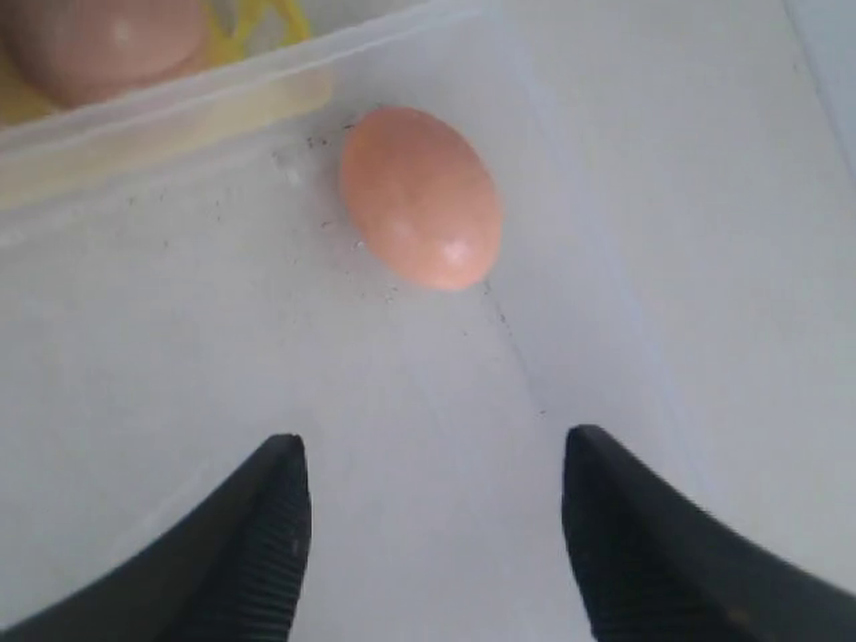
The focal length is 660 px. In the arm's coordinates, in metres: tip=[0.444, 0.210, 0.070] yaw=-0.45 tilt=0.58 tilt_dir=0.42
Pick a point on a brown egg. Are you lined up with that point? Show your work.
Brown egg: pixel (420, 197)
Where the gripper would land: (312, 422)
Error right in the picture ~ 0.016 m
Error up in the picture ~ 0.063 m
Picture right, in the arm's axes = (cos(yaw), sin(yaw)) = (cos(-0.45), sin(-0.45)) = (0.900, -0.435)
Picture up, in the arm's axes = (-sin(yaw), cos(yaw)) = (0.435, 0.900)
Move = error right * picture right + error up * picture up = 0.016 * (0.900, -0.435) + 0.063 * (0.435, 0.900) = (0.042, 0.050) m
New position = tip + move = (0.444, 0.210) + (0.042, 0.050) = (0.486, 0.260) m
Distance to move = sqrt(0.042**2 + 0.050**2) = 0.065 m
Lined up (within 0.02 m)? 0.065 >= 0.02, so no
